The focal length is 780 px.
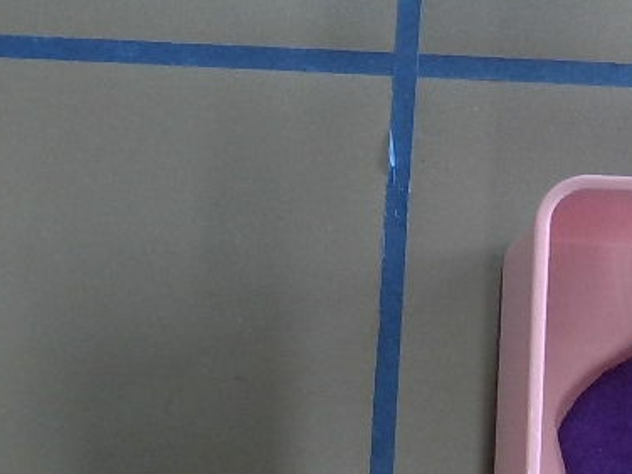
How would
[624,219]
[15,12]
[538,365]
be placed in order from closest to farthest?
[538,365] < [624,219] < [15,12]

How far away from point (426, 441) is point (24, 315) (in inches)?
7.18

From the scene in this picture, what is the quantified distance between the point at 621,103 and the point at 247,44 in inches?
6.39

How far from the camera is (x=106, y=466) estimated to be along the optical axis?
334mm

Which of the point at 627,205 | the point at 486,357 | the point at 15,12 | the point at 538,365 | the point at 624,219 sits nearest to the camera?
the point at 538,365

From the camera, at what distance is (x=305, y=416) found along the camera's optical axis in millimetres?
330

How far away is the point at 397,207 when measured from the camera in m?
0.335

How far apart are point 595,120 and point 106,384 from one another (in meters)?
0.239

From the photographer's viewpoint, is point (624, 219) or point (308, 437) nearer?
point (624, 219)

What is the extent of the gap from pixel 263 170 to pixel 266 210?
0.69 inches

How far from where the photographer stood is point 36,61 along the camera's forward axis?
0.350 metres

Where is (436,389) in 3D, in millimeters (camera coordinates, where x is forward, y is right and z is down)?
(328, 51, 65)

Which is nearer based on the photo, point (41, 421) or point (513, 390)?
point (513, 390)

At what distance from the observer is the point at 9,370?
339mm

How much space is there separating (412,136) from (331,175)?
38 millimetres

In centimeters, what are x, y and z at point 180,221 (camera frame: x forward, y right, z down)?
(34.0, -5.9, -0.7)

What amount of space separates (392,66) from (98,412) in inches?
7.74

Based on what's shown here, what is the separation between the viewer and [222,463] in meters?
0.331

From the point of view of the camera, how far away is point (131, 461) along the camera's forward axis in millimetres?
333

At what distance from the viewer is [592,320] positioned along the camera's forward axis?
323mm

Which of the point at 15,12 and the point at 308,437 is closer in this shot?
the point at 308,437

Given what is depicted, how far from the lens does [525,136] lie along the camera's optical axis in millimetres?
333

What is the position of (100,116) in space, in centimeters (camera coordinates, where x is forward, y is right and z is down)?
(34.6, -9.4, -5.2)
